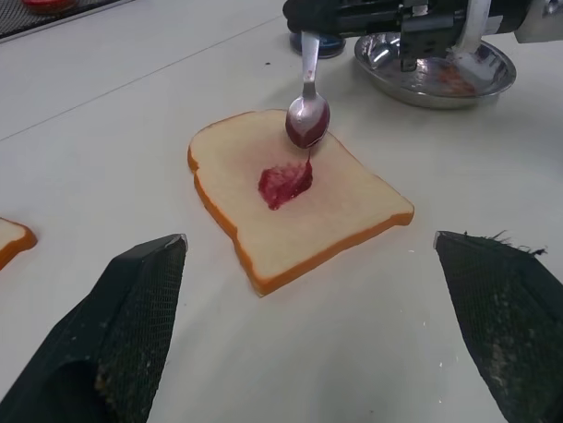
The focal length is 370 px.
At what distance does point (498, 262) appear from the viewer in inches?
2.95

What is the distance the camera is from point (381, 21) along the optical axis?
0.217m

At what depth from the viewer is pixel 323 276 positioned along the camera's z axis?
196mm

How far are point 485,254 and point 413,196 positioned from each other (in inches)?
6.51

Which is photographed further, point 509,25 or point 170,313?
point 509,25

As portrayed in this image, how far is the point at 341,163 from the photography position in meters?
0.244

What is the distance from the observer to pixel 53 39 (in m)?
0.382

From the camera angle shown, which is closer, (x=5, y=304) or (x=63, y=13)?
(x=5, y=304)

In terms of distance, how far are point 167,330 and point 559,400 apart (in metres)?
0.078

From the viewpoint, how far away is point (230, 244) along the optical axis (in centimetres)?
20.8

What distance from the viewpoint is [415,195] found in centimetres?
23.9

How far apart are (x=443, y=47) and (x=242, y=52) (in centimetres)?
21.6

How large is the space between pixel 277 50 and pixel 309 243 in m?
0.257

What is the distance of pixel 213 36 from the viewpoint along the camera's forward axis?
0.393 metres

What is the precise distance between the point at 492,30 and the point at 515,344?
0.208 m

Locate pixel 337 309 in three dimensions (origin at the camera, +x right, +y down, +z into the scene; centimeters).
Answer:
(2.8, 5.0, 18.2)

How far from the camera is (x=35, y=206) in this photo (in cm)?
22.2

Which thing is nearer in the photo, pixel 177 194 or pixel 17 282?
pixel 17 282

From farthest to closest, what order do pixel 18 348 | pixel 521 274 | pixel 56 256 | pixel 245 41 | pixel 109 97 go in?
pixel 245 41
pixel 109 97
pixel 56 256
pixel 18 348
pixel 521 274

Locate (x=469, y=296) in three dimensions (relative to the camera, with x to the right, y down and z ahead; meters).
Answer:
(0.045, 0.020, 0.085)

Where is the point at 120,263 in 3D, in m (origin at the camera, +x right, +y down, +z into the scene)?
(-0.033, 0.011, 0.075)

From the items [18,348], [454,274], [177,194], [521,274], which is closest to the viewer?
[521,274]

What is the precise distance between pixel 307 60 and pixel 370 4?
49 mm
